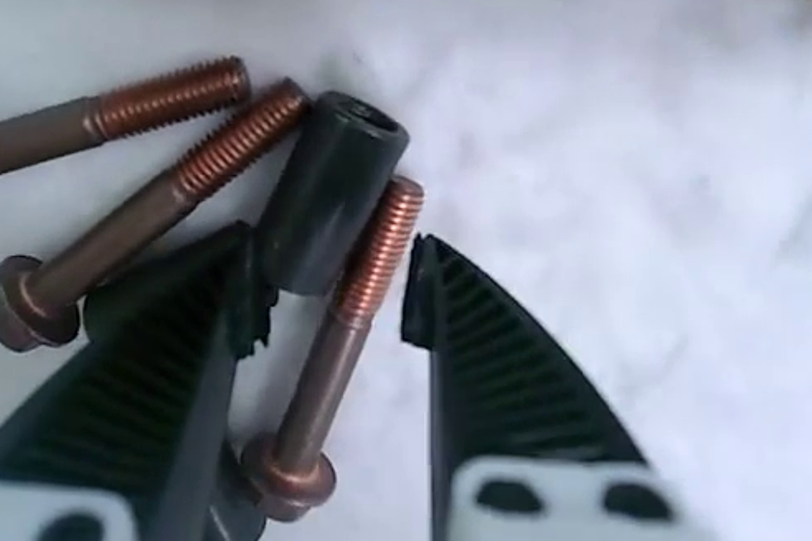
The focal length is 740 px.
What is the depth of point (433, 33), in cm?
13.7
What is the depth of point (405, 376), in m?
0.156
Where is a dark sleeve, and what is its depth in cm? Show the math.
Pixel: (330, 190)
Edge pixels: (277, 288), (368, 105)
Size in pixels = sqrt((368 - 277)**2 + (288 - 105)**2) = 204 px
Actual size ~ 3.7 cm
Depth = focal length * actual size / size in pixels = 740 * 3.7 / 204 = 13.4 cm
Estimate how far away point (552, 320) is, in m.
0.150
